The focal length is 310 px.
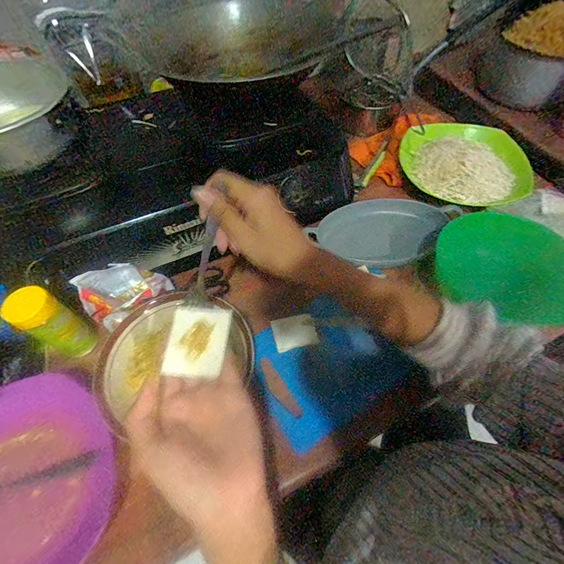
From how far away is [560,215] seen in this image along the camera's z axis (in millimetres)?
473

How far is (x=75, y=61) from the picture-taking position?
1.760 ft

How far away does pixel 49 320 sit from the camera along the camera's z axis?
1.163ft

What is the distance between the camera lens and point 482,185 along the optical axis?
1.704 feet

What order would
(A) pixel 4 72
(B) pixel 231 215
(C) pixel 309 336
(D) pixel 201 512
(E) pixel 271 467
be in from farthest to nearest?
(A) pixel 4 72
(C) pixel 309 336
(E) pixel 271 467
(B) pixel 231 215
(D) pixel 201 512

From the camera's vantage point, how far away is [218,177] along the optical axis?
251 mm

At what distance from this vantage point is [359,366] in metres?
0.364

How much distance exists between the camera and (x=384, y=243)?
1.702 ft

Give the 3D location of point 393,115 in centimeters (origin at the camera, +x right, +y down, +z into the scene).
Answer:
(22.9, -34.2, 62.7)

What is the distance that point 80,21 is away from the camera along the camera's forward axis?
512 mm

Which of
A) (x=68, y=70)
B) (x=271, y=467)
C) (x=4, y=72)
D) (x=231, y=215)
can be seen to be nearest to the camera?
(x=231, y=215)

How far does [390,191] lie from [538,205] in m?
0.229

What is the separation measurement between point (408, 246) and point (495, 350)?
0.263 metres

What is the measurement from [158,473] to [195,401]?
53 millimetres

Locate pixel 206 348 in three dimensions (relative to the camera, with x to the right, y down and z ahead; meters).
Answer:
(-0.065, 0.057, 0.260)

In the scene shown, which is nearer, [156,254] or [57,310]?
[57,310]

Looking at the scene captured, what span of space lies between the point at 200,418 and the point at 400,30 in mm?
818

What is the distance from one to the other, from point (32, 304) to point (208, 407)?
248mm

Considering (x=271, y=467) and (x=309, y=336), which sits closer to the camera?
(x=271, y=467)

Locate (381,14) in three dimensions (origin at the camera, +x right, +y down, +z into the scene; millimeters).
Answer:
(209, -564, 644)

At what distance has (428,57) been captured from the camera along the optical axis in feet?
2.478

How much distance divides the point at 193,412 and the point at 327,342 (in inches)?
7.93

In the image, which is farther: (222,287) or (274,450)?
(222,287)
